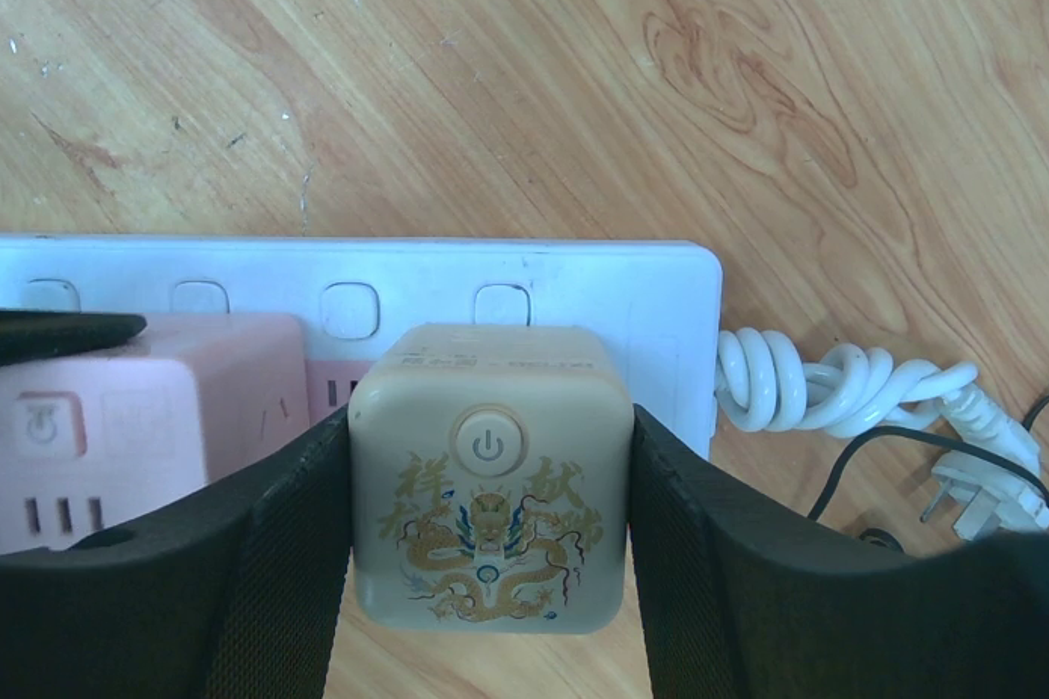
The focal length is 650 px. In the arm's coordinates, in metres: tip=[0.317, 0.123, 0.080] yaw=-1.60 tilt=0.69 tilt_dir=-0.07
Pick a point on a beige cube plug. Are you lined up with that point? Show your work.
Beige cube plug: at (489, 480)
Spot straight below the gripper: (493, 418)
Gap right in the picture ≈ 0.000 m
Gap up in the picture ≈ -0.004 m
Picture right, in the arm's axes = (cos(yaw), sin(yaw)) = (cos(-1.60), sin(-1.60)) = (-0.029, -1.000)
Picture up, in the arm's axes = (-sin(yaw), cos(yaw)) = (1.000, -0.029)
Move = gap right * picture right + gap up * picture up = 0.000 * (-0.029, -1.000) + (-0.004) * (1.000, -0.029) = (-0.004, 0.000) m
New position = tip + move = (0.317, 0.123) + (-0.004, 0.000) = (0.313, 0.123) m
Distance to move = sqrt((-0.004)^2 + 0.000^2) = 0.004 m
Lined up (within 0.02 m)? 0.004 < 0.02, so yes
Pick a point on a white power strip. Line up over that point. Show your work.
White power strip: at (565, 292)
Spot straight below the gripper: (493, 418)
Gap right in the picture ≈ 0.019 m
Gap up in the picture ≈ 0.026 m
Picture right, in the arm's axes = (cos(yaw), sin(yaw)) = (cos(-1.60), sin(-1.60)) = (-0.029, -1.000)
Picture up, in the arm's axes = (-sin(yaw), cos(yaw)) = (1.000, -0.029)
Move = gap right * picture right + gap up * picture up = 0.019 * (-0.029, -1.000) + 0.026 * (1.000, -0.029) = (0.025, -0.020) m
New position = tip + move = (0.317, 0.123) + (0.025, -0.020) = (0.342, 0.103) m
Distance to move = sqrt(0.025^2 + (-0.020)^2) = 0.032 m
Lined up before moving (within 0.02 m)? 0.032 >= 0.02, so no
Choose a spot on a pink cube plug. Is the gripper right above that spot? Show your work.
Pink cube plug: at (97, 441)
Spot straight below the gripper: (493, 418)
Gap right in the picture ≈ -0.075 m
Gap up in the picture ≈ 0.004 m
Picture right, in the arm's axes = (cos(yaw), sin(yaw)) = (cos(-1.60), sin(-1.60)) = (-0.029, -1.000)
Picture up, in the arm's axes = (-sin(yaw), cos(yaw)) = (1.000, -0.029)
Move = gap right * picture right + gap up * picture up = -0.075 * (-0.029, -1.000) + 0.004 * (1.000, -0.029) = (0.006, 0.075) m
New position = tip + move = (0.317, 0.123) + (0.006, 0.075) = (0.323, 0.198) m
Distance to move = sqrt(0.006^2 + 0.075^2) = 0.075 m
Lined up (within 0.02 m)? 0.075 >= 0.02, so no
